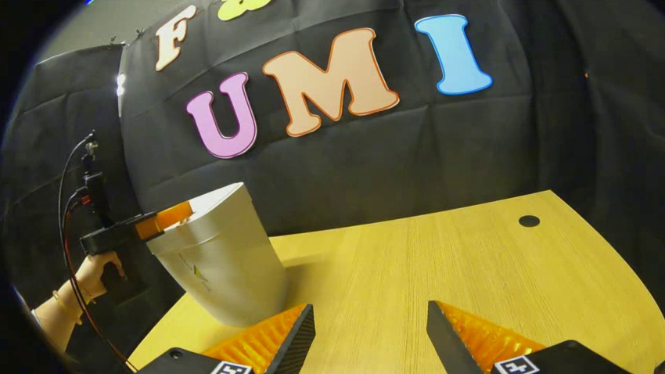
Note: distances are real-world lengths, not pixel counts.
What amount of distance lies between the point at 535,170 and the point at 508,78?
1.019ft

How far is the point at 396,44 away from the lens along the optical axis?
22.53 inches

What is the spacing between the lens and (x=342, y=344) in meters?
0.336

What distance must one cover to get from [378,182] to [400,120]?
21.5 cm

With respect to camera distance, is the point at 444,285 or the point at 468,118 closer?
the point at 444,285

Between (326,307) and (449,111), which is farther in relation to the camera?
(449,111)

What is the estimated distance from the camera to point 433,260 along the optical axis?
478mm

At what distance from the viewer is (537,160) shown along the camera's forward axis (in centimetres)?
55.9

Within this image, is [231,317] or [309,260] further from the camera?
[309,260]

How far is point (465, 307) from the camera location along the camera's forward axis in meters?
0.322

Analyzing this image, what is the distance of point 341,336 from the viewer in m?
0.356

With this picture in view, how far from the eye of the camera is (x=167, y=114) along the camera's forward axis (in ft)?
2.830

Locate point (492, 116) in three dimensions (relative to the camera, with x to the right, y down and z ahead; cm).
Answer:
(41.2, -22.9, 56.6)

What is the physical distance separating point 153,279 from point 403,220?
106.2cm

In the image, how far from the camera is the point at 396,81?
615mm

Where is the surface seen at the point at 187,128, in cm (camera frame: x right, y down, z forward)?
(-56.5, -27.3, 85.8)

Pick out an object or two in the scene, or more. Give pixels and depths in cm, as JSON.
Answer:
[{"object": "yellow wooden desktop", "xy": [465, 265], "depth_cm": 42.4}]

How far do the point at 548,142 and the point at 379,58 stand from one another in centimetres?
53.9
